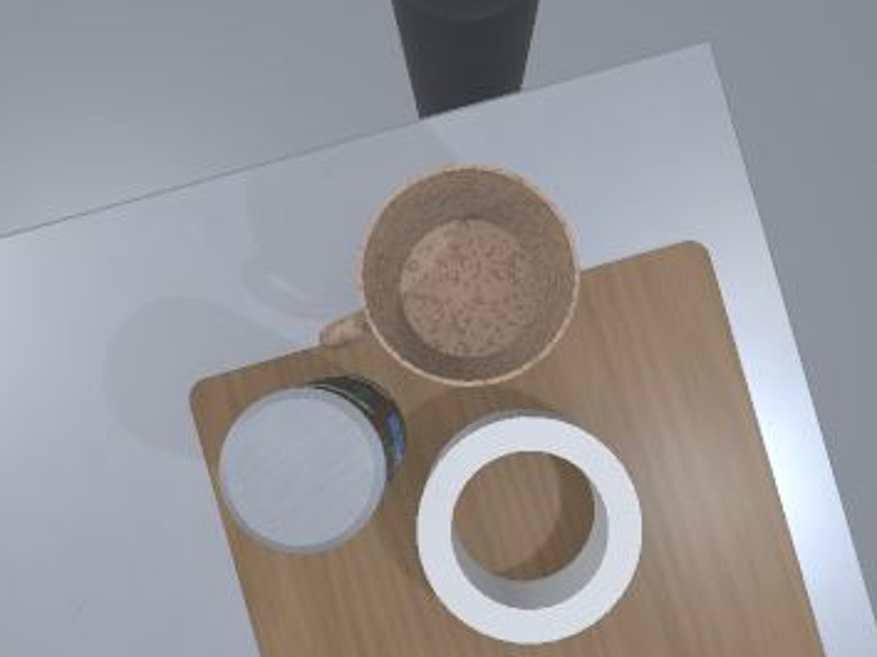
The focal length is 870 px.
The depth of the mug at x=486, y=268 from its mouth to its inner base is 4.1 inches.
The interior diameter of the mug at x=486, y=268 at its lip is 3.4 inches.
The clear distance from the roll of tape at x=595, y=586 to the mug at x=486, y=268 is 1.0 inches.
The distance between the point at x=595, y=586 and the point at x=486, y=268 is 6.7 inches.
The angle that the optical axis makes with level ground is 88°.
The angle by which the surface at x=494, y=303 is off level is 0°.
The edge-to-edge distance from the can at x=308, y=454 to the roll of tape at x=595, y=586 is 0.6 inches.
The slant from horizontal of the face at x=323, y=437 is 0°.
